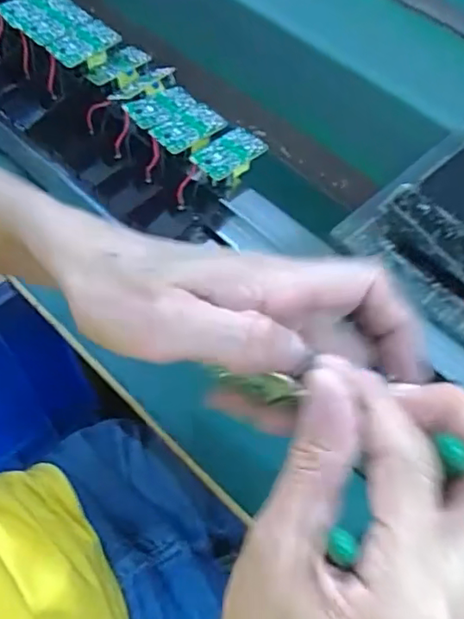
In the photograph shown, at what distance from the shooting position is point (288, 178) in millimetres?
619

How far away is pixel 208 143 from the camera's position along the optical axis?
1.697ft

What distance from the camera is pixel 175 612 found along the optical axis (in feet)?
1.734

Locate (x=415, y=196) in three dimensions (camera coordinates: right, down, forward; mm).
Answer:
(173, -107, 546)

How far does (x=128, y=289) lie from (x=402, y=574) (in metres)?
0.137

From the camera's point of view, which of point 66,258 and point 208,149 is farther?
point 208,149

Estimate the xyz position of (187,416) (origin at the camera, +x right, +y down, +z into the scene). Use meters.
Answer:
(-0.038, 0.091, 0.498)

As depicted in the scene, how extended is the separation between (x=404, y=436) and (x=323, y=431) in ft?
0.088

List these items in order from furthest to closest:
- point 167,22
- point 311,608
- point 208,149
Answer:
1. point 167,22
2. point 208,149
3. point 311,608

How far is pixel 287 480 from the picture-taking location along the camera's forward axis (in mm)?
202

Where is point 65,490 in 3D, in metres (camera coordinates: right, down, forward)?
(-0.152, 0.165, 0.537)

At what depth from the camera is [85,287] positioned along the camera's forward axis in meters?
0.241

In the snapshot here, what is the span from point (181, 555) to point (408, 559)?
0.401 metres

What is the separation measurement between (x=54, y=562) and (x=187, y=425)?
0.151 metres

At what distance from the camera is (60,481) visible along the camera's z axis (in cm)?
54.4

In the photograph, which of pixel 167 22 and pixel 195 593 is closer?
pixel 195 593

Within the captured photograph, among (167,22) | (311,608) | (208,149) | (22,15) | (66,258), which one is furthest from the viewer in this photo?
(167,22)

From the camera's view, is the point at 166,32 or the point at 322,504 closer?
the point at 322,504

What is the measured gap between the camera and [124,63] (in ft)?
1.865

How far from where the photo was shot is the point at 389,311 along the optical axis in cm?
23.4

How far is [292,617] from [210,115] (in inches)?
17.36

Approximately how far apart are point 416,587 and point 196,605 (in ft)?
1.363

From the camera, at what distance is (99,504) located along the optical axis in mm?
548
